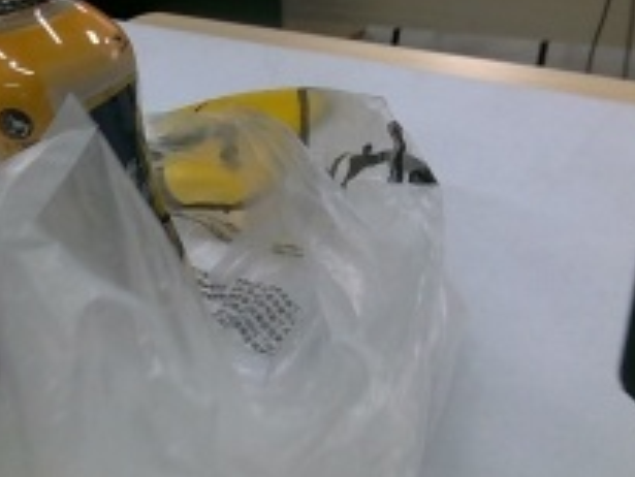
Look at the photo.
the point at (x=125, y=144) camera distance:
9 inches
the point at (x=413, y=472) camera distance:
9 inches
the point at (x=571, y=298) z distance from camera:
11 inches
